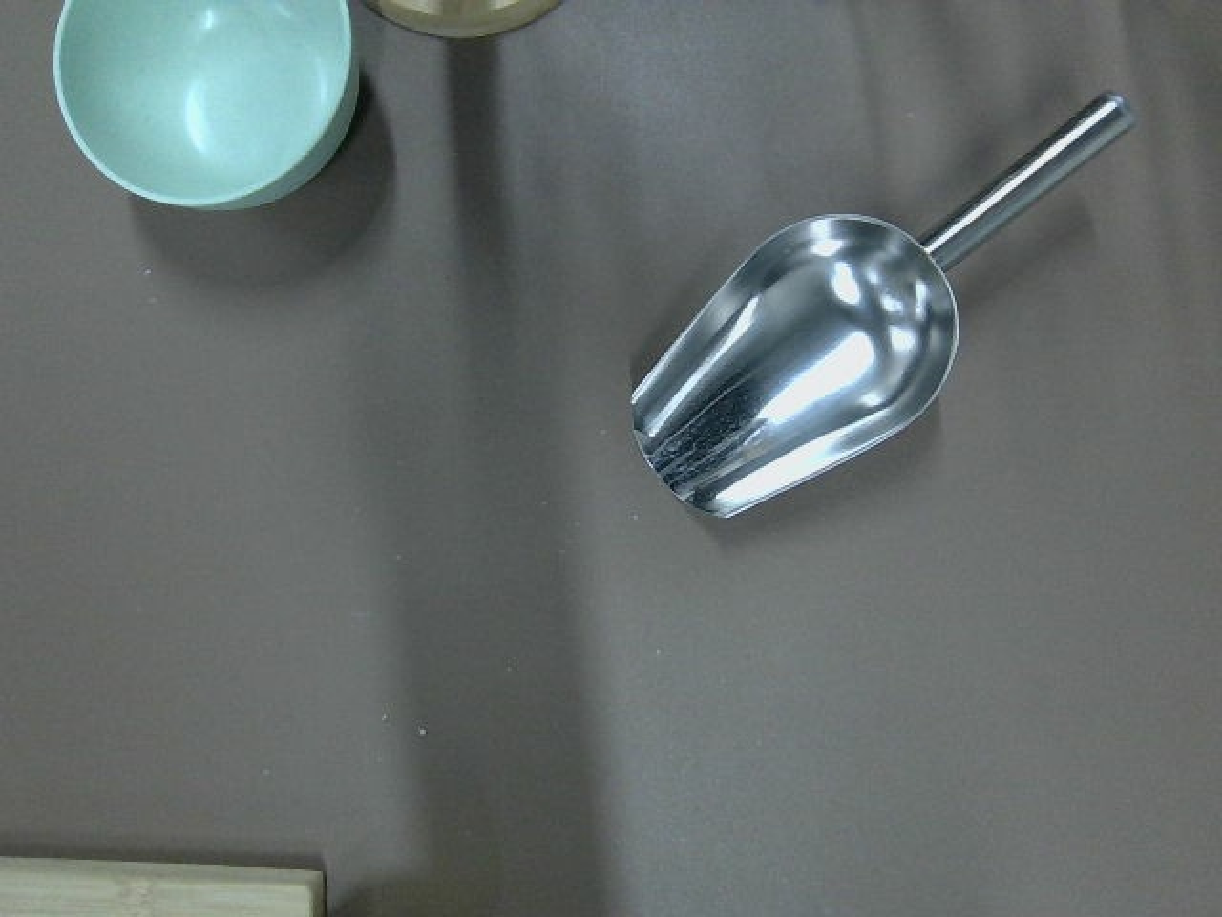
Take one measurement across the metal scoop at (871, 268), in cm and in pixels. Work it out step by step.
Physical size ≈ 7.8 cm
Edge pixels: (820, 217), (953, 351)
Size in pixels = √((953 - 820)² + (351 - 217)²) = 189 px
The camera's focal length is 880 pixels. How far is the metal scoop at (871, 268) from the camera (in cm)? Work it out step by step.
Distance = focal length × physical size / size in pixels = 880 × 7.8 / 189 = 36.3 cm
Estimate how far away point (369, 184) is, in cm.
42.8
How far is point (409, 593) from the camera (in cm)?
42.0
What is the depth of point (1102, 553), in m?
0.39
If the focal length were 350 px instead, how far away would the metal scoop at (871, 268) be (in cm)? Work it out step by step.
Distance = focal length × physical size / size in pixels = 350 × 7.8 / 189 = 14.4 cm
